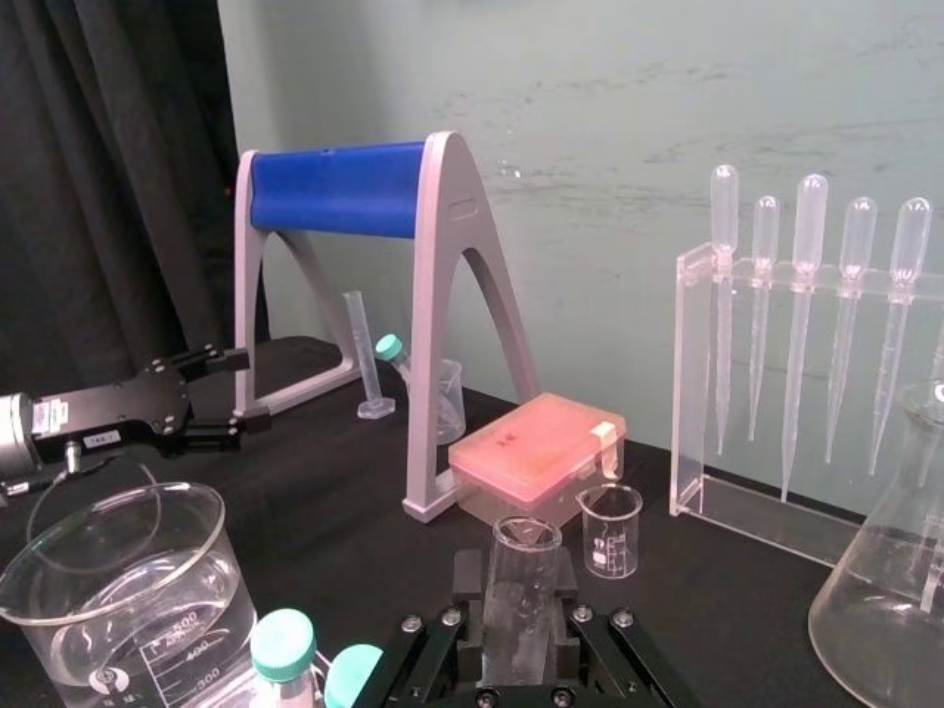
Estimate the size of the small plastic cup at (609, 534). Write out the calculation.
Physical size ≈ 6.0 cm
Edge pixels: (609, 484), (609, 578)
Size in the image = 578 − 484 = 94 px
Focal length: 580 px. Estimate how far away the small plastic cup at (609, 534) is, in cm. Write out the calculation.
Depth = focal length × physical size ÷ size in the image = 580 × 6.0 ÷ 94 = 37.0 cm
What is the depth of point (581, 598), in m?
0.360
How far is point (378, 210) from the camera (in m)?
0.449
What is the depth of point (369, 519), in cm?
45.7
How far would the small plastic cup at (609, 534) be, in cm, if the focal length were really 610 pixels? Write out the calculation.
Depth = focal length × physical size ÷ size in the image = 610 × 6.0 ÷ 94 = 38.9 cm
